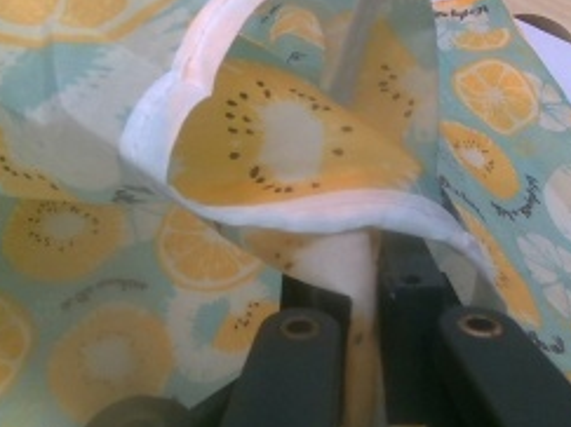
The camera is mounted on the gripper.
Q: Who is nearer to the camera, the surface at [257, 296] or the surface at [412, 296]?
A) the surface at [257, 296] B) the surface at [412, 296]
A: B)
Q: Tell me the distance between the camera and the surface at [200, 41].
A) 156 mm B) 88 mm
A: B)
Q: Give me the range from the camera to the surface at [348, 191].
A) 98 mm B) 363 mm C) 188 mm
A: A)
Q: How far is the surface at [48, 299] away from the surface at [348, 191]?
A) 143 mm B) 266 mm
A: A)
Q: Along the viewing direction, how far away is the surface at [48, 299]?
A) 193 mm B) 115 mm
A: A)
